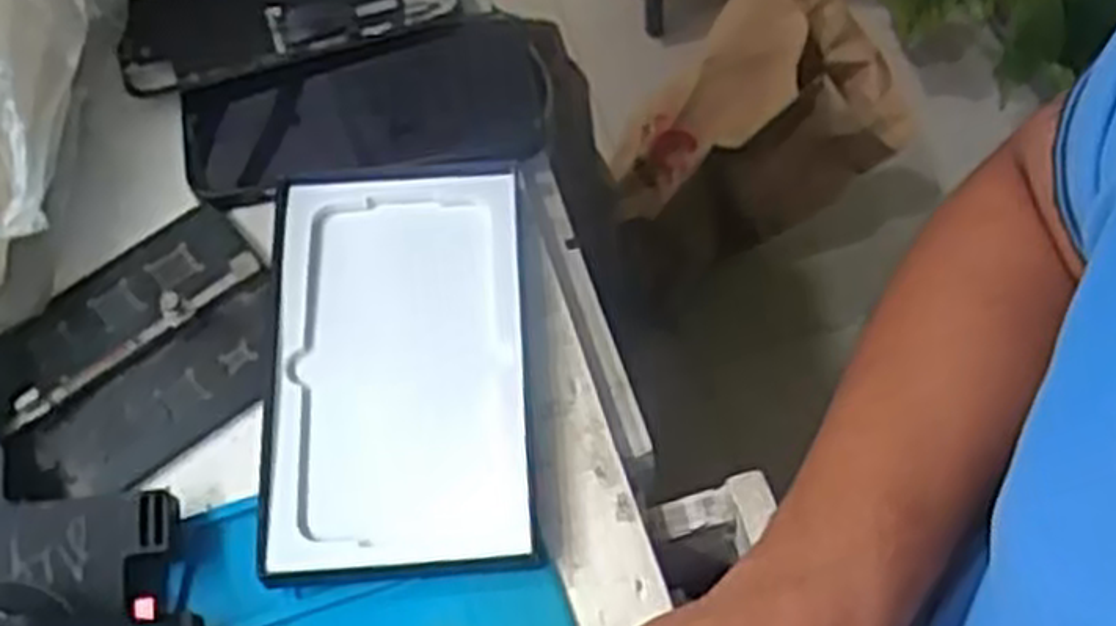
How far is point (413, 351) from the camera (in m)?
0.442
